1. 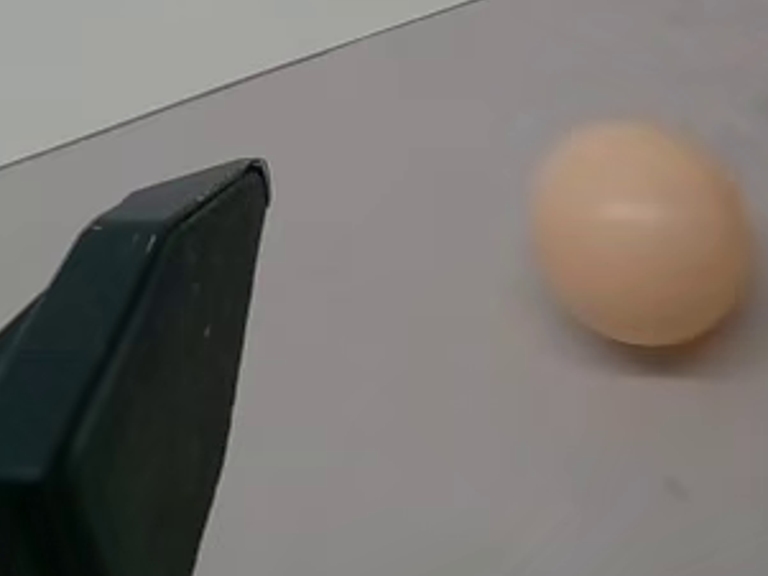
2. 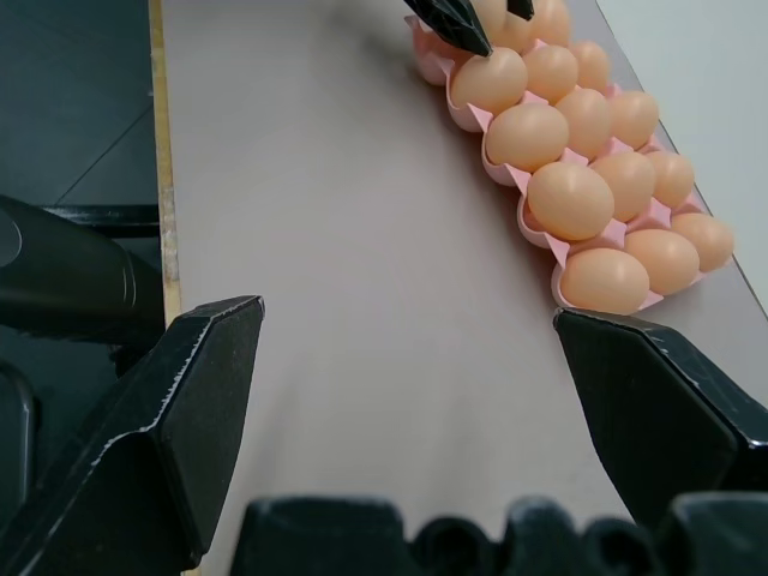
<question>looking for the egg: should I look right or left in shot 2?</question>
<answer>Right</answer>
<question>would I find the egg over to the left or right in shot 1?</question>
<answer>Right</answer>
